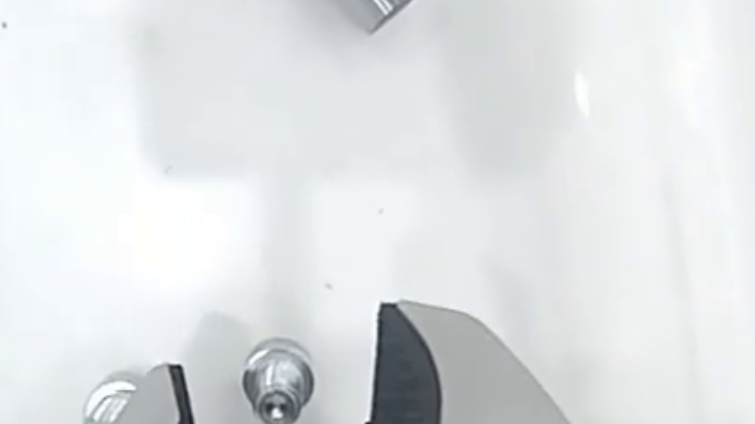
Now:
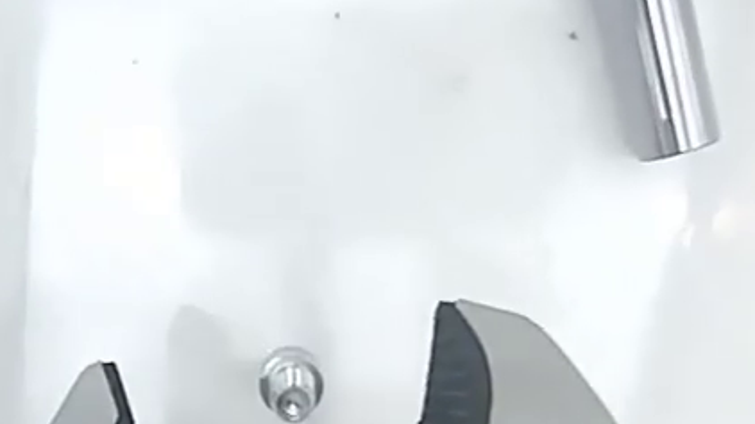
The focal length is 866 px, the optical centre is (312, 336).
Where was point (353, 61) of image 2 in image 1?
[43, 64]
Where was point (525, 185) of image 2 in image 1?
[275, 111]
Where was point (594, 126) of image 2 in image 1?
[312, 18]
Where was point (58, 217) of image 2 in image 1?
out of view
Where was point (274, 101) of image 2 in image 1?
out of view
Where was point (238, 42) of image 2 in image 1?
out of view
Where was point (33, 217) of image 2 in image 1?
out of view
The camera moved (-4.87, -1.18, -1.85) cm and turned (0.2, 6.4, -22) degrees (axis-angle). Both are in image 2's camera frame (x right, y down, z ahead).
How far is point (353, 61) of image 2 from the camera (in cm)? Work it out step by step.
In image 1: (43, 64)
Lens distortion: small
With the camera's turn undone = (43, 64) rotated by (-0.2, -6.4, 22) degrees = (63, -44)
Shift in x = 63 - 353 = -290 px
Pixels from centre = 63 - 312 = -249 px
Depth = (focal length × move right - pixels from centre × move ahead) / shift = (866 × (-4.87) - (-249) × (-1.85)) / (-290) = (-4217.42 - 460.65) / (-290) = -4678.07 / (-290) = 16.1 cm
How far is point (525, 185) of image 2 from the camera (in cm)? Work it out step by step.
In image 1: (275, 111)
Lens distortion: small
With the camera's turn undone = (275, 111) rotated by (-0.2, -6.4, 22) degrees = (267, 97)
Shift in x = 267 - 525 = -258 px
Pixels from centre = 267 - 312 = -45 px
Depth = (focal length × move right - pixels from centre × move ahead) / shift = (866 × (-4.87) - (-45) × (-1.85)) / (-258) = (-4217.42 - 83.25) / (-258) = -4300.67 / (-258) = 16.7 cm
